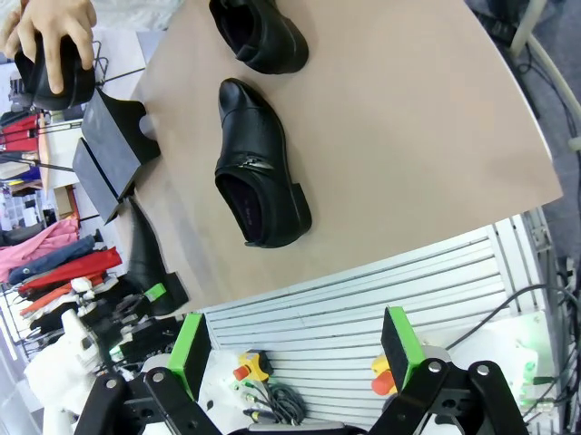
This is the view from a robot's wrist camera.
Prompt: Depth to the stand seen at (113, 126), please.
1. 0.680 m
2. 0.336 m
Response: 1.

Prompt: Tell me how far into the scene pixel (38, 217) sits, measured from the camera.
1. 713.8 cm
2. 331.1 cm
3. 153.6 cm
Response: 1.

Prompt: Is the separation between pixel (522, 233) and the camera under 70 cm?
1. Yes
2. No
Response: 1.

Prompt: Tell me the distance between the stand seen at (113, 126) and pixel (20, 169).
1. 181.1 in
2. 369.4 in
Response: 1.

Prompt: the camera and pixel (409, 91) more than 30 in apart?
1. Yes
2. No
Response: 2.

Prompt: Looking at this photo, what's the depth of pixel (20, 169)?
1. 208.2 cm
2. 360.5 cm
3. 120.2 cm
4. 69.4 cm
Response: 2.

